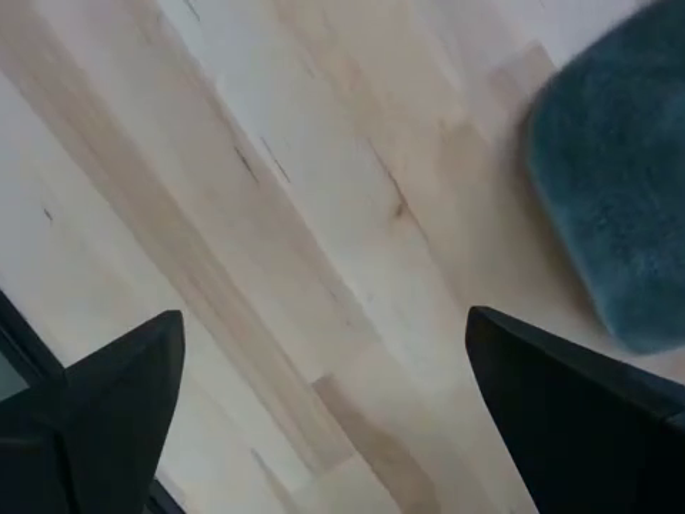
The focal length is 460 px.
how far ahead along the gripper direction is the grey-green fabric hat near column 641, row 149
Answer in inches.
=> 3.6 in
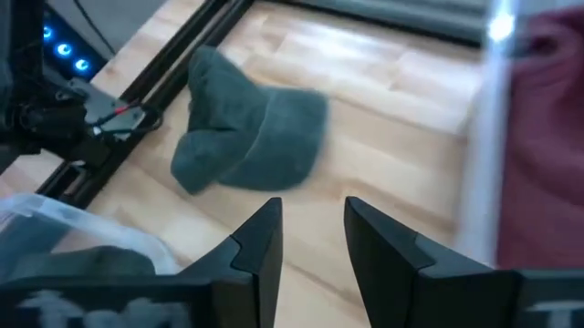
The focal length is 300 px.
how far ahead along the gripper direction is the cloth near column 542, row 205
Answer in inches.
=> 3.2 in
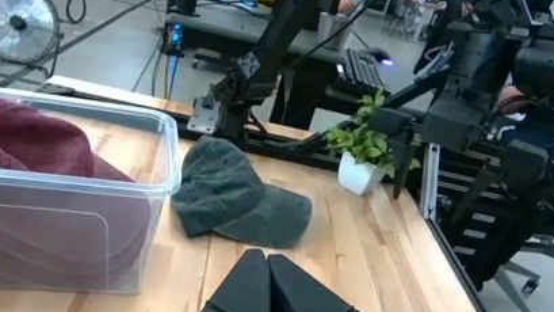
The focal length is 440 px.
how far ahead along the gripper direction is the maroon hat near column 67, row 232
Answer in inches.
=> 11.0 in
